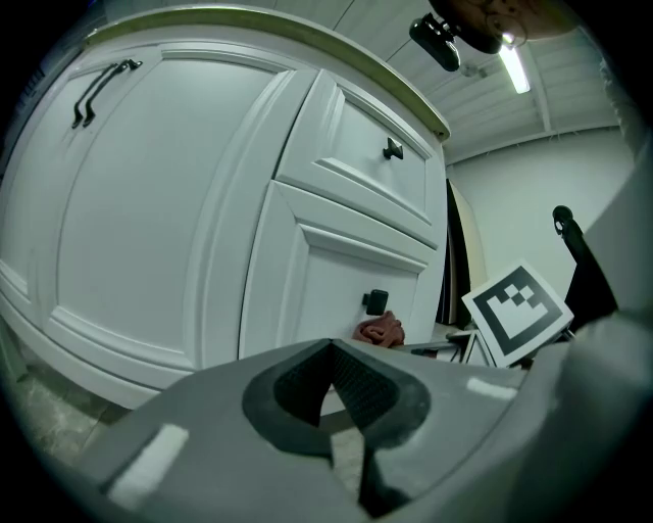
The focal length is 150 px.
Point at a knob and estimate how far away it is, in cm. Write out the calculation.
Position in the image: (374, 302)
Edges: (371, 314), (377, 289)
Size in pixels = √((377 - 371)² + (314 - 289)²) = 26 px
Actual size ≈ 3.1 cm
Depth = focal length · actual size / size in pixels = 150 · 3.1 / 26 = 17.9 cm
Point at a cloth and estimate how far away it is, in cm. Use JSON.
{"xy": [381, 329], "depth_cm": 16.6}
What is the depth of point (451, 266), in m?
1.458
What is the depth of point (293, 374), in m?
0.067
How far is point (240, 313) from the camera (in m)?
0.121
